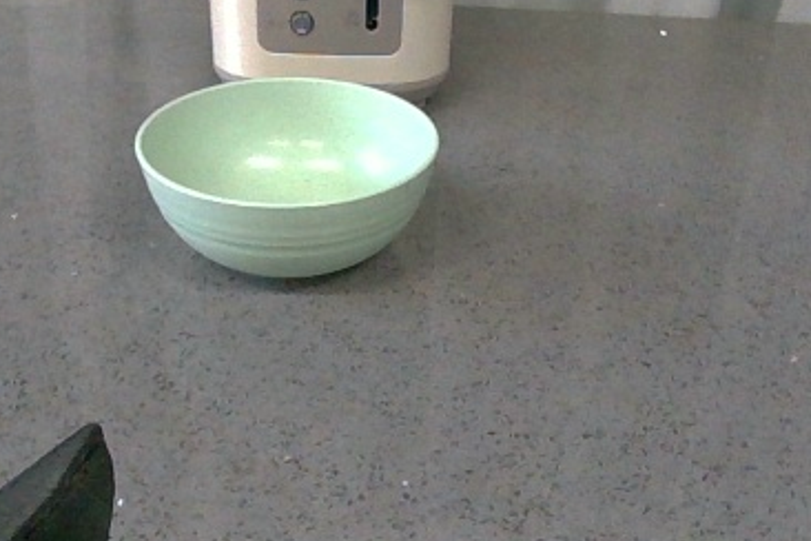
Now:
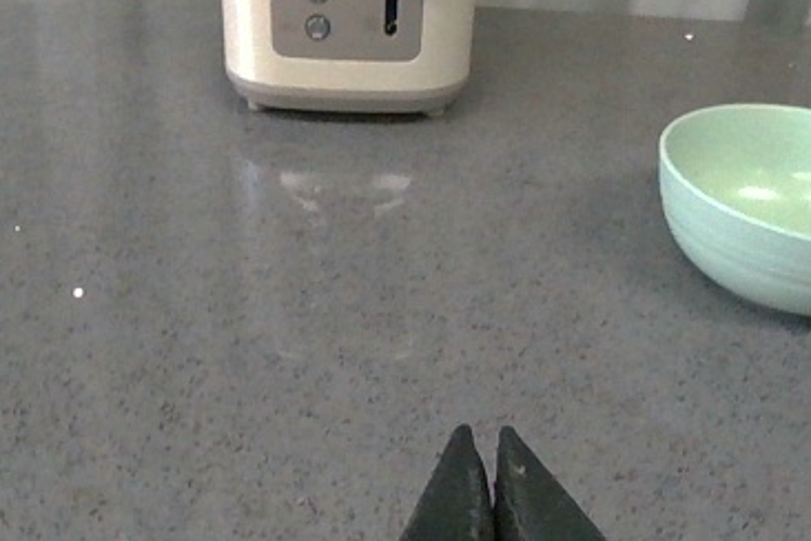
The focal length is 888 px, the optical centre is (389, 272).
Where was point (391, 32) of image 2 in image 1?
[372, 27]
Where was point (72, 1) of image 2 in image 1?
[63, 3]
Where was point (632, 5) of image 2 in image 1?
[608, 4]
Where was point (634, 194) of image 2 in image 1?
[607, 179]
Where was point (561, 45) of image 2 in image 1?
[539, 42]
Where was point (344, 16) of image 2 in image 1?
[327, 12]
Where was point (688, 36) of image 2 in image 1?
[662, 32]
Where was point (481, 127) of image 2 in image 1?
[461, 119]
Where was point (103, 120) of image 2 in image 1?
[94, 115]
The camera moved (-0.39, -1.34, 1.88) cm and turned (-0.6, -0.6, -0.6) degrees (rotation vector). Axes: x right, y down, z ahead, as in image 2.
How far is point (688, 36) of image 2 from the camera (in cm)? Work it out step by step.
Same point in image 1: (662, 32)
Lens distortion: small
With the camera's turn undone = (662, 32) rotated by (0.6, 0.6, 0.6) degrees = (676, 24)
Shift in x = 676 − 688 = -12 px
Pixels from centre = 676 − 389 = 287 px
Depth = (focal length × move right − pixels from centre × move ahead) ÷ shift = (888 × (-0.39) − 287 × 1.88) ÷ (-12) = (-346.32 − 539.56) ÷ (-12) = -885.88 ÷ (-12) = 73.8 cm
